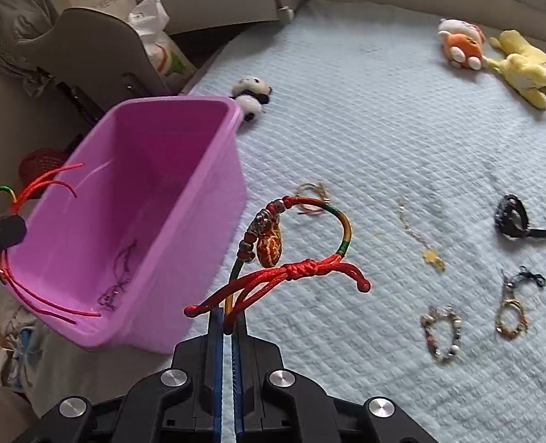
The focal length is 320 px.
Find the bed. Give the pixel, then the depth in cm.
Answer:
[442, 414], 30.6 cm

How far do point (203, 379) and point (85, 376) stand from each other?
466 millimetres

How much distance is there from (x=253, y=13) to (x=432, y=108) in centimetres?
57.2

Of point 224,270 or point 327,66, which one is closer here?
point 224,270

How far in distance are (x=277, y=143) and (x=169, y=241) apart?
1.201ft

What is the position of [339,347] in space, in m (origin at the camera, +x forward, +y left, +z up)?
(0.384, -0.091, -0.160)

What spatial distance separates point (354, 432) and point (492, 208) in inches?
20.95

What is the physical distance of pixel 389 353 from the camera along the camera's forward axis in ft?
1.201

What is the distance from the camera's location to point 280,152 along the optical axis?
1.926 feet

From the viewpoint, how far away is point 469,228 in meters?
0.437

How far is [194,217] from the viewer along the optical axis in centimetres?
36.0

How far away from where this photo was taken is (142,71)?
0.747 m

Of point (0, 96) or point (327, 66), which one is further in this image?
point (0, 96)

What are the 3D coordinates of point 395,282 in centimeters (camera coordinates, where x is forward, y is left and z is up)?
(41.9, -17.5, -8.3)

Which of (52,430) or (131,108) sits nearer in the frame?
(52,430)

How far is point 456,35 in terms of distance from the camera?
24.55 inches

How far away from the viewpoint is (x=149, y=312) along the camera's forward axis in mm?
318

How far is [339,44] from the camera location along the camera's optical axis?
791 mm

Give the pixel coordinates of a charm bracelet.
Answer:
(269, 247)
